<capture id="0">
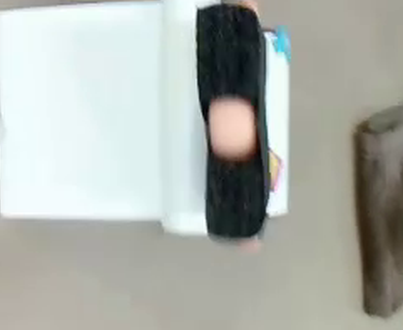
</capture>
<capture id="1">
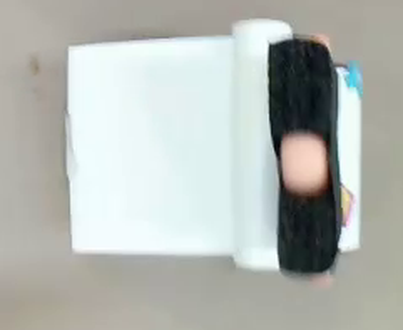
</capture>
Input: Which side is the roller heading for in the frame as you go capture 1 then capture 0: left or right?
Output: left
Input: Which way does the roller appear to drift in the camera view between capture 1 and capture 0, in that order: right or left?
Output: left
